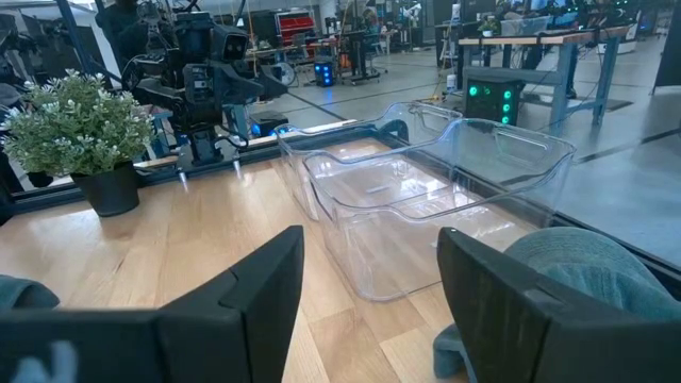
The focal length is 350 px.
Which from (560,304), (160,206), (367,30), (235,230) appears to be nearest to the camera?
(560,304)

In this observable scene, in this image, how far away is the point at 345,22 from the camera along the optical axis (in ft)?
16.451

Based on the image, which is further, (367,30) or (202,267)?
(367,30)

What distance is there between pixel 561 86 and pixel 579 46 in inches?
15.58

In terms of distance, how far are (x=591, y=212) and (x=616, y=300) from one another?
2.200m

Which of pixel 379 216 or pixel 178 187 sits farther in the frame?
pixel 178 187

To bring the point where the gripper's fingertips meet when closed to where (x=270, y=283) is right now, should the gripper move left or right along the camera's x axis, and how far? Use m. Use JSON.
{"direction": "left", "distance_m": 0.024}

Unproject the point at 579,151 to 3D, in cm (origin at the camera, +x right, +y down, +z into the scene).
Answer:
(198.4, -32.2, 281.9)

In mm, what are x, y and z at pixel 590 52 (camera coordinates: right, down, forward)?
(2451, -1349, 3329)

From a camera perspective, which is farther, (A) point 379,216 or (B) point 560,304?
(A) point 379,216

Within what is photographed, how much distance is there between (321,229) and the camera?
1.509 feet

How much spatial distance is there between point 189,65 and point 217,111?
0.587ft

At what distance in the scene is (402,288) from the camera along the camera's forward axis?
1.121ft

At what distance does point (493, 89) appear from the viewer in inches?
134.75

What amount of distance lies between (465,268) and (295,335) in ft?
0.836

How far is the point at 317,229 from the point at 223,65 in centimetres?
29.5

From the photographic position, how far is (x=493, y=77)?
3450mm

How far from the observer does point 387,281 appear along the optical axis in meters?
0.354

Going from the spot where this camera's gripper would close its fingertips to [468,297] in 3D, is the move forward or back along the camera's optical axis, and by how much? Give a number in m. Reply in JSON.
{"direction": "back", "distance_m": 0.024}

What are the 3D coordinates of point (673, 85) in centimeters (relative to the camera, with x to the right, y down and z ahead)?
(399.6, -125.6, 408.7)

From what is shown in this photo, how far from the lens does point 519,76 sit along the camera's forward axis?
3281 millimetres

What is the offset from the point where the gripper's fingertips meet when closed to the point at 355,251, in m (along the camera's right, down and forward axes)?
(0.005, 0.040, 0.220)

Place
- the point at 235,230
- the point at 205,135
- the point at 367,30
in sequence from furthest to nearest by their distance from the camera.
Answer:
the point at 367,30, the point at 205,135, the point at 235,230

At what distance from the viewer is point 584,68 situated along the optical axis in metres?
3.416

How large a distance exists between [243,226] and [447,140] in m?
0.333

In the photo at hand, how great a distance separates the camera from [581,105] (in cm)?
328.6

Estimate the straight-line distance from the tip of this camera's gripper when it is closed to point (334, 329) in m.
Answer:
0.223
